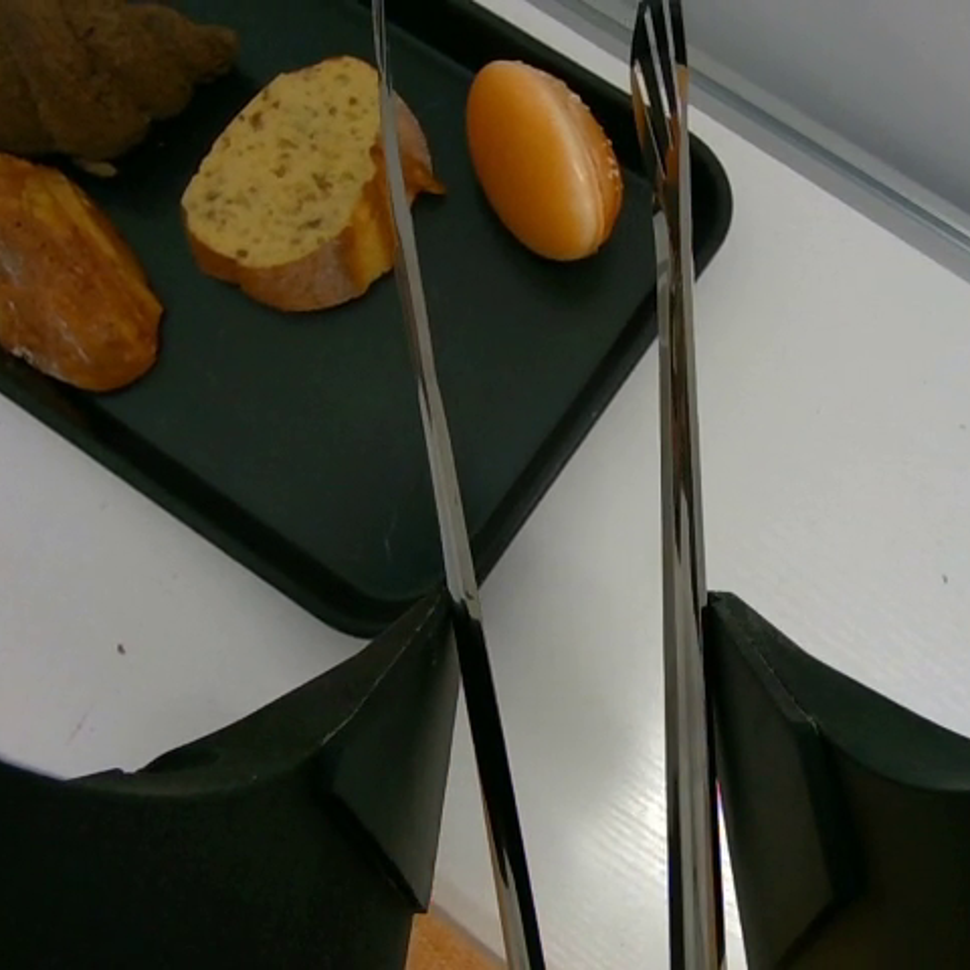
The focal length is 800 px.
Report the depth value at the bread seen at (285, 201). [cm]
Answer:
roughly 31.0 cm
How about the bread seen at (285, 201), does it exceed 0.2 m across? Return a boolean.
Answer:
false
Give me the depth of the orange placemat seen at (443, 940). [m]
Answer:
roughly 0.259 m
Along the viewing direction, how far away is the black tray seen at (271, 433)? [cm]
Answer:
roughly 31.2 cm
